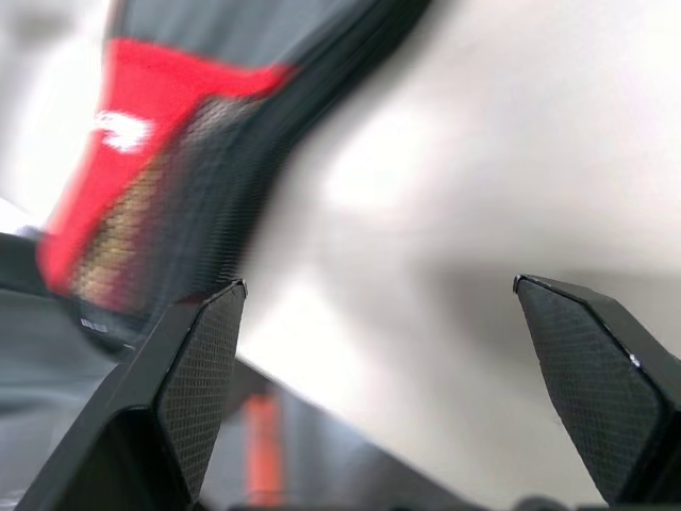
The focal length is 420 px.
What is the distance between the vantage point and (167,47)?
18.7cm

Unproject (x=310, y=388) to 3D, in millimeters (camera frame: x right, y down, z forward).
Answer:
(-9, 49, 154)

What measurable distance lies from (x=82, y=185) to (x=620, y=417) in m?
0.217

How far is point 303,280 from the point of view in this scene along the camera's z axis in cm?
16.0

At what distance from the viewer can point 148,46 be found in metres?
0.189

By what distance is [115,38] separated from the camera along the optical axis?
0.689 ft

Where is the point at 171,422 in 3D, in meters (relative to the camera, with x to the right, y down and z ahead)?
(-0.024, 0.025, 0.062)

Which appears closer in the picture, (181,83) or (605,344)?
(605,344)

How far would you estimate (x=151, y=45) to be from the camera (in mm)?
190

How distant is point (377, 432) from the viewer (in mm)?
140

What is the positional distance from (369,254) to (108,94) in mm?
150

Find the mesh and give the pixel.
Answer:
[128, 229]

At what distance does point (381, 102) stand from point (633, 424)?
12.3cm

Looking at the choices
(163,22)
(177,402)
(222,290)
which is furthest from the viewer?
(163,22)

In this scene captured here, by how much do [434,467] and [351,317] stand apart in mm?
54

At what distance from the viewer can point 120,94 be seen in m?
0.191

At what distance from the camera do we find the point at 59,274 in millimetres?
192

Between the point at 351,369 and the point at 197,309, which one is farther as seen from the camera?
the point at 351,369
